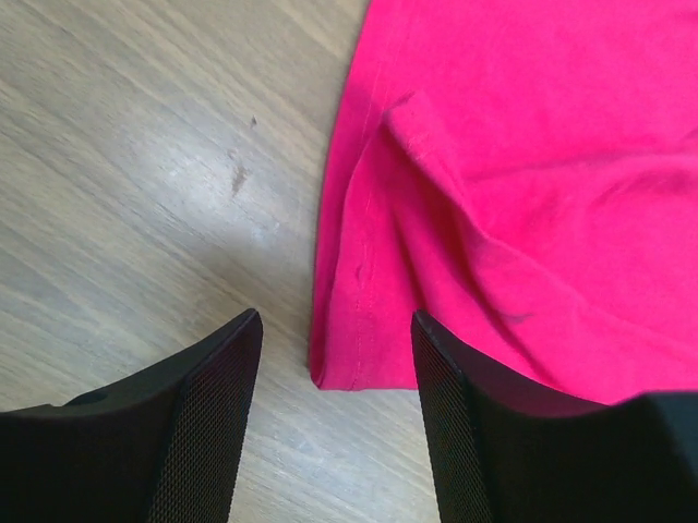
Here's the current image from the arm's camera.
Q1. Find out if point column 8, row 344 is farther than 8.8 in from the camera
1. Yes 2. No
A1. 2

Q2. Point column 573, row 61 or point column 231, row 181: which one is nearer the camera?
1. point column 231, row 181 2. point column 573, row 61
A2. 1

Q3. Does point column 491, row 106 fall at a range of less than 20 in from the camera?
1. No 2. Yes
A3. 2

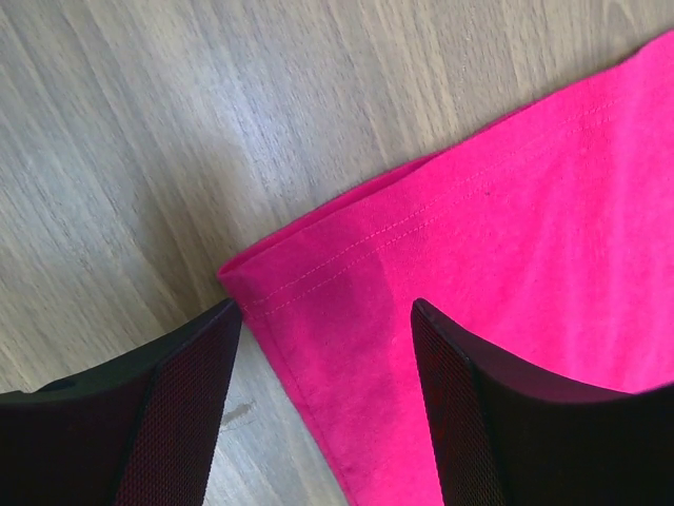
Q4. Find out if point column 178, row 305 is farther than 3 in from the camera
1. No 2. Yes
A4. 2

Q5. Point column 378, row 362 or point column 240, row 222: which one is nearer the camera?
1. point column 240, row 222 2. point column 378, row 362
A5. 1

Q6. Does point column 555, row 93 fall at a range of less than 10 in from the camera?
1. Yes 2. No
A6. 1

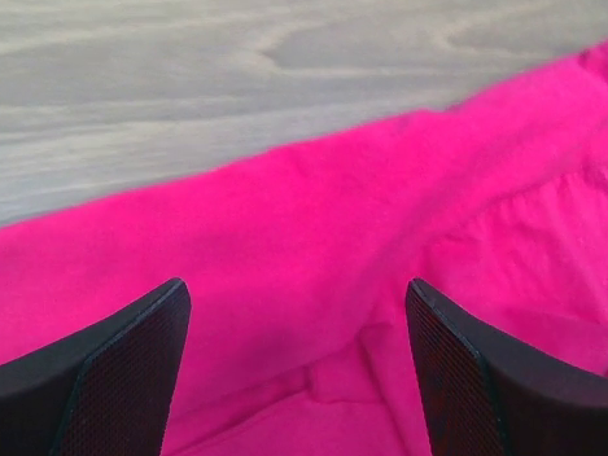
Q7. Find out if point column 202, row 17 is farther than 4 in from the camera
1. Yes 2. No
A7. 1

Q8. Point column 149, row 211 or point column 464, row 185: which one is nearer the camera?
1. point column 464, row 185 2. point column 149, row 211
A8. 2

Q9. Does point column 130, row 55 fall at a range of less than 7.5 in from the camera?
1. No 2. Yes
A9. 1

